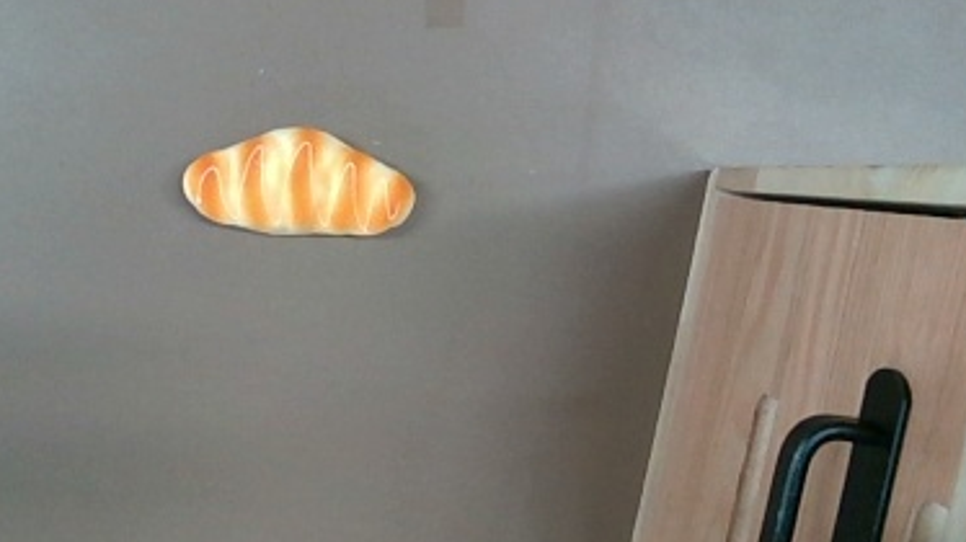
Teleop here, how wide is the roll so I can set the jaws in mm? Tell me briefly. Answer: Just about 63 mm.
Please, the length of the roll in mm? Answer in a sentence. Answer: It's about 135 mm long.
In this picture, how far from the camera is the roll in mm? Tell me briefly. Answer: Roughly 580 mm from the viewpoint.
